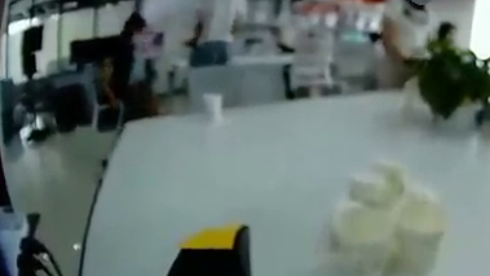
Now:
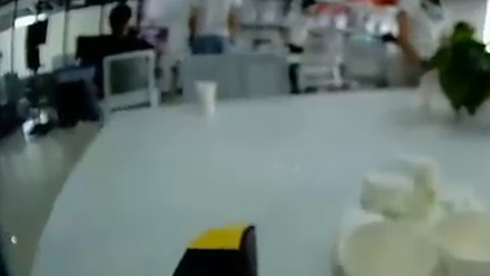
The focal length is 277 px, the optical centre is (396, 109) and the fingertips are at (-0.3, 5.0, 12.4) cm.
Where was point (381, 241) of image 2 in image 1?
[363, 220]
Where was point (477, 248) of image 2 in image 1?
[426, 225]
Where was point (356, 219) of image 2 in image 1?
[346, 204]
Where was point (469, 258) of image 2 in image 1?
[419, 231]
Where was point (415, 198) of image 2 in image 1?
[388, 192]
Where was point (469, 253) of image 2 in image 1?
[420, 228]
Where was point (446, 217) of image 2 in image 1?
[409, 204]
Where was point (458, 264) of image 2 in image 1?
[412, 235]
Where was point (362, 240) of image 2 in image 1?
[351, 219]
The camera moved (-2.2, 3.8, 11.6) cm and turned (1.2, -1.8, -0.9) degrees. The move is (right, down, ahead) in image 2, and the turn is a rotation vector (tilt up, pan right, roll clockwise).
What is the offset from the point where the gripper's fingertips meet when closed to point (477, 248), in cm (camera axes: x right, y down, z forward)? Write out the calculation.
Match in image 1: (426, 225)
Lens distortion: too large to triangulate
Depth ~ 19.3 cm
Right of the camera ~ 6.5 cm
Down from the camera ~ 10.9 cm
Offset = (right, down, depth) - fingertips = (6.5, 10.9, 19.3) - (-0.3, 5.0, 12.4) = (6.8, 5.9, 6.9) cm
Between the fingers? no
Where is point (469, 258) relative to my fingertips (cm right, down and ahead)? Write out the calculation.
Match in image 1: (419, 231)
Lens distortion: too large to triangulate
Depth ~ 17.7 cm
Right of the camera ~ 5.4 cm
Down from the camera ~ 10.9 cm
Offset = (right, down, depth) - fingertips = (5.4, 10.9, 17.7) - (-0.3, 5.0, 12.4) = (5.7, 5.9, 5.3) cm
Between the fingers? no
